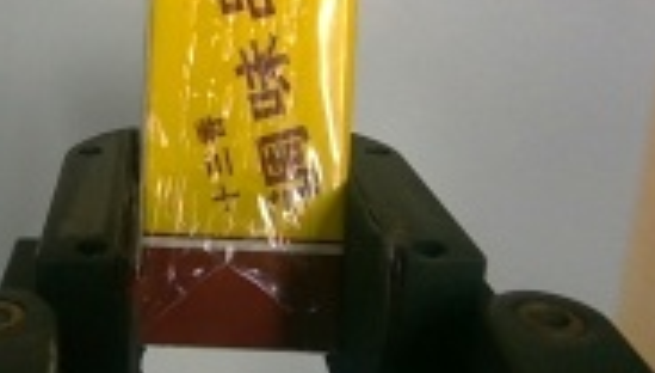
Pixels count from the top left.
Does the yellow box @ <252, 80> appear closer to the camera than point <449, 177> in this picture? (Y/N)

Y.

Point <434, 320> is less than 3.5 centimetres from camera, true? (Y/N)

N.

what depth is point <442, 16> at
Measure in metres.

0.279 metres.

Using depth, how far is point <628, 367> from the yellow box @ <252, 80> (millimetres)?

47 millimetres.

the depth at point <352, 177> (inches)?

3.8 inches.

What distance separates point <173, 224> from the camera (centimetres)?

9.0 centimetres.

